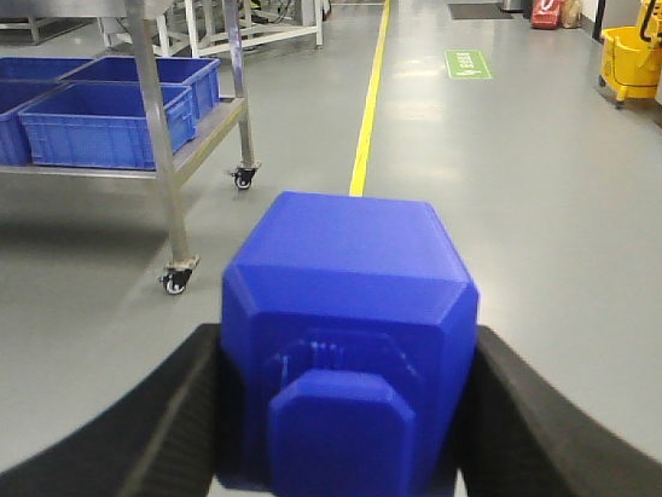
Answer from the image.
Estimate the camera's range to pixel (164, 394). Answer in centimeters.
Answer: 9.2 centimetres.
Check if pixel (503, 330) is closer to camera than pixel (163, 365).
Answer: No.
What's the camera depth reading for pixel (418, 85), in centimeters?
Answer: 363.0 centimetres.
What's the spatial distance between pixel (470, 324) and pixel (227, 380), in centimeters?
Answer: 4.4 centimetres.
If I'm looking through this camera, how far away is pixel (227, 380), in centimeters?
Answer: 10.7 centimetres.
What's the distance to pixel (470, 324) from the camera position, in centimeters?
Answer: 10.7 centimetres.
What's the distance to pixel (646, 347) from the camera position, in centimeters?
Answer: 160.8 centimetres.
